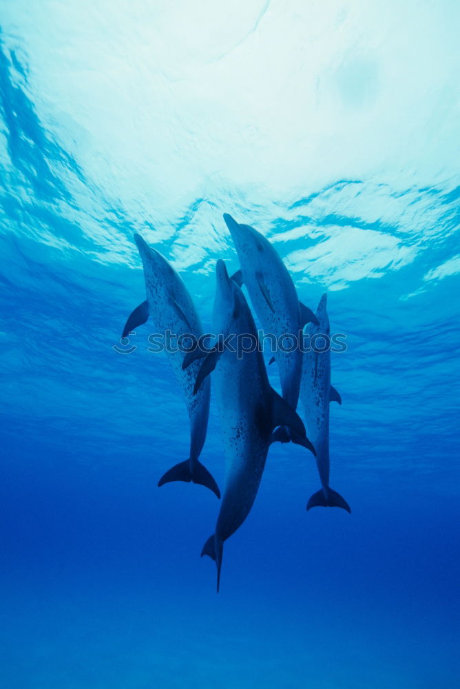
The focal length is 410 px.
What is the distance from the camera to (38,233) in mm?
13750

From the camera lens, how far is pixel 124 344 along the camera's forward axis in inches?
808

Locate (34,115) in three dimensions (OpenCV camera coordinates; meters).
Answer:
(-4.63, -5.41, 9.62)

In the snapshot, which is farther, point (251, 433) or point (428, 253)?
point (428, 253)

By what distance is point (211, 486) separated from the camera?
417cm

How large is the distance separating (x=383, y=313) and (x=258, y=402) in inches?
567

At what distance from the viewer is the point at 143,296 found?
1661cm

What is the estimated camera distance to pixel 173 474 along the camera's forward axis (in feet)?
13.6

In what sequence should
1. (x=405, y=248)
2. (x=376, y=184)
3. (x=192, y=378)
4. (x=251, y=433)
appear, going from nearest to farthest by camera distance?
(x=251, y=433) → (x=192, y=378) → (x=376, y=184) → (x=405, y=248)

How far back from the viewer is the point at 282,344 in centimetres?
385

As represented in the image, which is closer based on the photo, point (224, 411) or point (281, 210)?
point (224, 411)

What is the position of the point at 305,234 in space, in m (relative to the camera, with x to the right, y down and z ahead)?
(2.27, -3.30, 12.24)

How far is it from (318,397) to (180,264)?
1073 cm

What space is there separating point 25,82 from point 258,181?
5.67 metres

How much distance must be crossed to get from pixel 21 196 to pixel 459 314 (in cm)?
1596

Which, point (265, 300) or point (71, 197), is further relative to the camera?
point (71, 197)

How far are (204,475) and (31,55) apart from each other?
9183mm

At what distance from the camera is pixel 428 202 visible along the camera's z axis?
423 inches

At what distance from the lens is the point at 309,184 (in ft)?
34.5

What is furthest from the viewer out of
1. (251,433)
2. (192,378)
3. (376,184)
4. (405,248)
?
(405,248)

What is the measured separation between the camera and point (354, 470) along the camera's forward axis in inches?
1735

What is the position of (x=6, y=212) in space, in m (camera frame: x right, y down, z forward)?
(-7.09, -4.19, 12.92)

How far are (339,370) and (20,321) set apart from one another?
53.9ft
